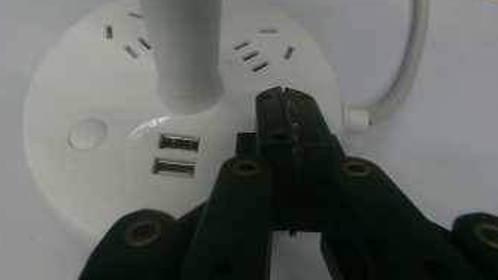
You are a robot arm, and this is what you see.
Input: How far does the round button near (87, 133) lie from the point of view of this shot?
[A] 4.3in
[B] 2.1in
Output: A
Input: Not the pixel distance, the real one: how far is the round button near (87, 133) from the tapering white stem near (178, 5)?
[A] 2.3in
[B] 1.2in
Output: A
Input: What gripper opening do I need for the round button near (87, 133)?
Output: 0.5in
